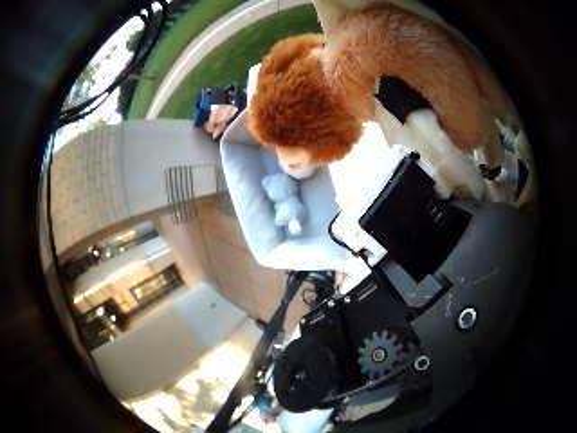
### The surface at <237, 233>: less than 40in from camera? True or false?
false

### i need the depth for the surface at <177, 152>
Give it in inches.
About 37.6in from the camera.

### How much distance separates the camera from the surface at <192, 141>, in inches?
Depth: 41.5in.

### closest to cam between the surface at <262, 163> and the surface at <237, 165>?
The surface at <237, 165>, by the look of it.

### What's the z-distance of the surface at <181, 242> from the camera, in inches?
139.8in from the camera.

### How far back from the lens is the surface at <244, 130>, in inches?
Estimated at 11.7in.

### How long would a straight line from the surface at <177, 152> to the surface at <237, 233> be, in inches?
Around 50.6in.

